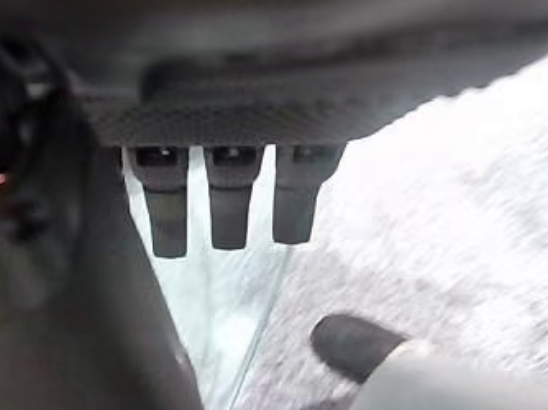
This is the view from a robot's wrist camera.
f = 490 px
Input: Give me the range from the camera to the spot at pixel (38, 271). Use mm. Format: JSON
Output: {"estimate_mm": 58}
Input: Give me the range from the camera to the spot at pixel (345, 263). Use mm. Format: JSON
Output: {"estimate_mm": 609}
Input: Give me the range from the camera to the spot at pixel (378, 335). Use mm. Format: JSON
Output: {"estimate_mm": 532}
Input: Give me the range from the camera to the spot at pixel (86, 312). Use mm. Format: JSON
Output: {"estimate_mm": 64}
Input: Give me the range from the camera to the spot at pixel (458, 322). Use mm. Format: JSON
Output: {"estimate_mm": 587}
